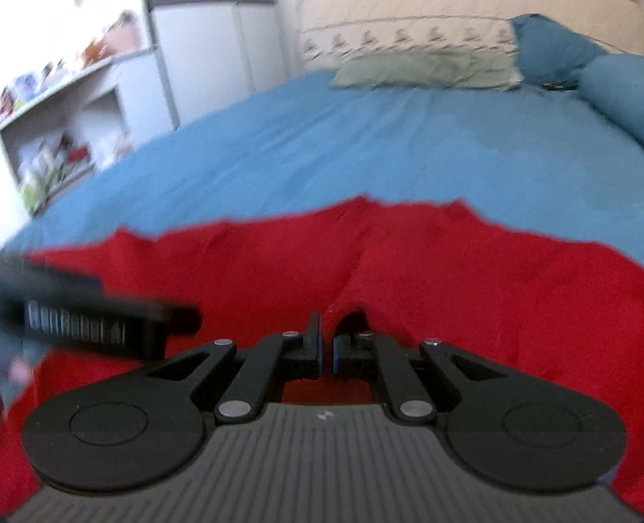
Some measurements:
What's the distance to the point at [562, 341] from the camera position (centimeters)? It's roughly 11.2 centimeters from the lens.
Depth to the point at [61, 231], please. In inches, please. Roughly 13.6 inches.
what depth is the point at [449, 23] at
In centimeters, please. It's about 91.9 centimeters away.
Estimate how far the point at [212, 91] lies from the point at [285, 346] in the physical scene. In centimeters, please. Roughly 127.8 centimeters.
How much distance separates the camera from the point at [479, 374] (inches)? It's 2.8 inches away.
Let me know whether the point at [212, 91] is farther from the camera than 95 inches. no
